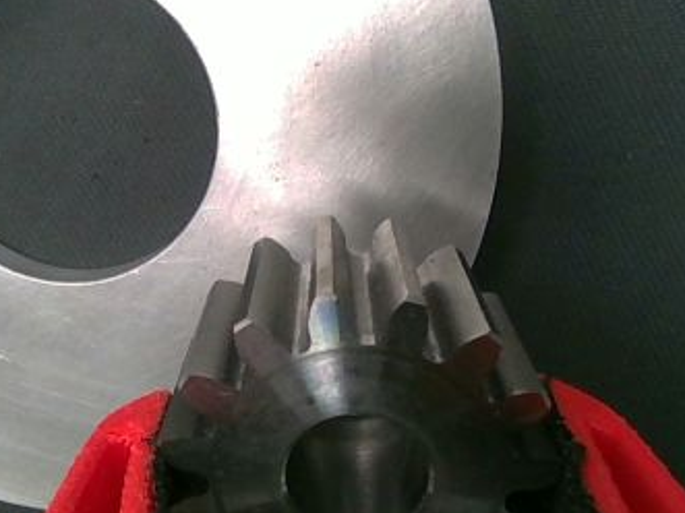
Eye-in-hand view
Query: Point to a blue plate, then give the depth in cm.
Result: There isn't a blue plate in this view.
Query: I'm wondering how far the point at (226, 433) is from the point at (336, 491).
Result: The distance is about 1.3 centimeters.
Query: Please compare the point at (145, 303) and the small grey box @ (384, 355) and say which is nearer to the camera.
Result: I can't answer that: there isn't a small grey box in the photo.
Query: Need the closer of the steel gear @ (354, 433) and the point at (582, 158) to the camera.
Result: The steel gear @ (354, 433) is closer.
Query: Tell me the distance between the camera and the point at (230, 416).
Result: 8.1 centimeters or so.
